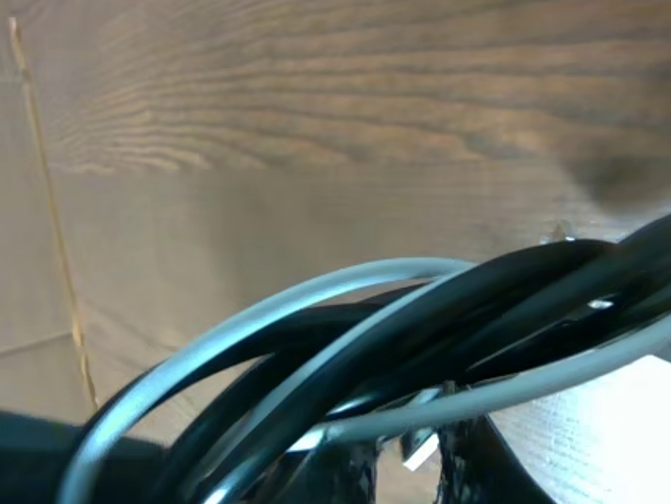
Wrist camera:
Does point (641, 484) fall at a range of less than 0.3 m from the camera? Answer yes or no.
yes
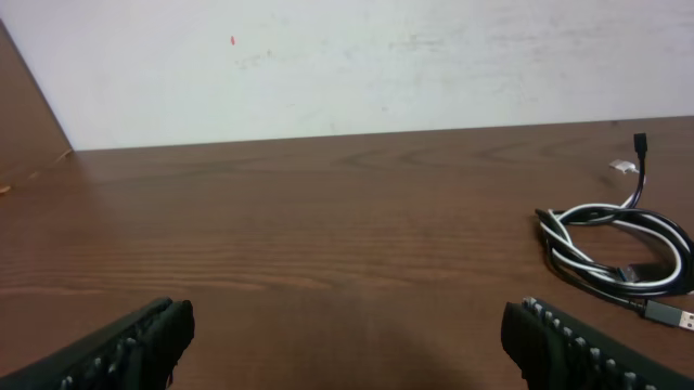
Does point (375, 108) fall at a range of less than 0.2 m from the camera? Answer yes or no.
no
